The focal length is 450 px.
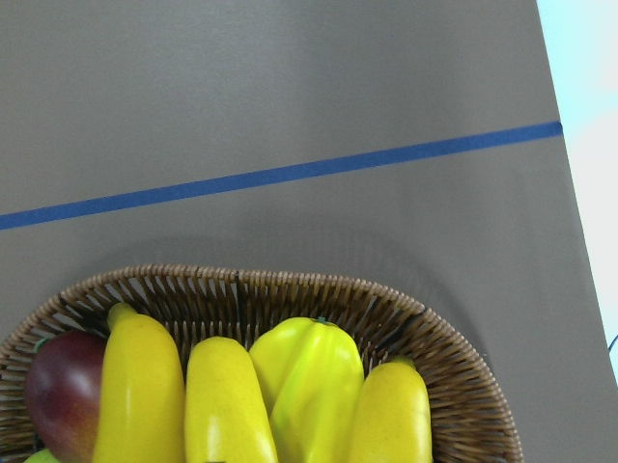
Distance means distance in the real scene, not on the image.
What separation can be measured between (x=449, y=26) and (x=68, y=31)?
260mm

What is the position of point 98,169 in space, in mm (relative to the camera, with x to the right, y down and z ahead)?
(-141, -41, 299)

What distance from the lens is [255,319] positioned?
0.267 metres

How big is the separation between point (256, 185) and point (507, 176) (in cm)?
16.4

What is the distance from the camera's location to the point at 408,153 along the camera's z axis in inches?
11.52

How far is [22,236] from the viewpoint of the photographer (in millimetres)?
298

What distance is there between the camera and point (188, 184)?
0.296 m

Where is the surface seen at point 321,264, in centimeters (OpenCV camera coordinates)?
(0.8, 2.3, 29.0)

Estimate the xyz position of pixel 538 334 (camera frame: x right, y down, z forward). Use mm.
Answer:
(147, 67, 285)

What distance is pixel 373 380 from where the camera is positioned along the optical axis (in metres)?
0.223

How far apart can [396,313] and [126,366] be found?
14.5 cm

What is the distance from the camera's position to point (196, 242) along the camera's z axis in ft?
0.963

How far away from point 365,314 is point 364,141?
4.47 inches

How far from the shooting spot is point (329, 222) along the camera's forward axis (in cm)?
29.2

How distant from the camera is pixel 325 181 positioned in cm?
29.3

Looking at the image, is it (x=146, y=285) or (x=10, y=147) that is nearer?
(x=146, y=285)

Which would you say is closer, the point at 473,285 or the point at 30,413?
the point at 30,413

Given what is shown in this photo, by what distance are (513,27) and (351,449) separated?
0.917 ft

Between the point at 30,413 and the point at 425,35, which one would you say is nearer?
the point at 30,413

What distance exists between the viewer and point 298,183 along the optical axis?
0.294 meters

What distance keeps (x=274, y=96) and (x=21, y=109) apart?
17.4 centimetres
